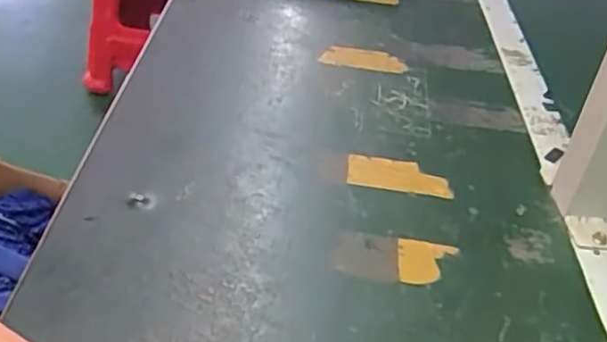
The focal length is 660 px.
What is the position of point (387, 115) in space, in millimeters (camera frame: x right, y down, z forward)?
(82, -54, 644)

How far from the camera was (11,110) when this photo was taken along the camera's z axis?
6.302 feet

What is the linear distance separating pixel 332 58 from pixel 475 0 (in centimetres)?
30.5

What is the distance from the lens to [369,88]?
26.64 inches

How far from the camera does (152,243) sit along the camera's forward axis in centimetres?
47.3

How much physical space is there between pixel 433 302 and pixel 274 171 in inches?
6.66

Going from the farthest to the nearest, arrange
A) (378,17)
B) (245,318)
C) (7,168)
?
1. (7,168)
2. (378,17)
3. (245,318)

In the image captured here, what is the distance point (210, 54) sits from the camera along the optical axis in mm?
693

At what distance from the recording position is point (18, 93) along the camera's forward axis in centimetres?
194.0

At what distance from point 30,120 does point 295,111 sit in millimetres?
1499

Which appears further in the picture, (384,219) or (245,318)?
(384,219)

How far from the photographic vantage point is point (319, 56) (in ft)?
2.358

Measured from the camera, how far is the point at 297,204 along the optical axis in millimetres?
522

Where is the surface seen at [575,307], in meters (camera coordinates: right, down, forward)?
(0.191, 0.096, 0.471)

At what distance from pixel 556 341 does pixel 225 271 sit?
0.751 ft

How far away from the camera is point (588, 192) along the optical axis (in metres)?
0.548

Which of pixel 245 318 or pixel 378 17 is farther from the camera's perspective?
pixel 378 17

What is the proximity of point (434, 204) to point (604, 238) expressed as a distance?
0.135 m

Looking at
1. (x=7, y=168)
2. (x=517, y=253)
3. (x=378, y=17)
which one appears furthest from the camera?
(x=7, y=168)

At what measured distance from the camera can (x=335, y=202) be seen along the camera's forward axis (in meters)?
0.530

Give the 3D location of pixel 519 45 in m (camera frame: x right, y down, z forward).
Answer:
(0.271, -0.158, 0.829)

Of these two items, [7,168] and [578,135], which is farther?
[7,168]

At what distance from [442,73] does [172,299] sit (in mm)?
418
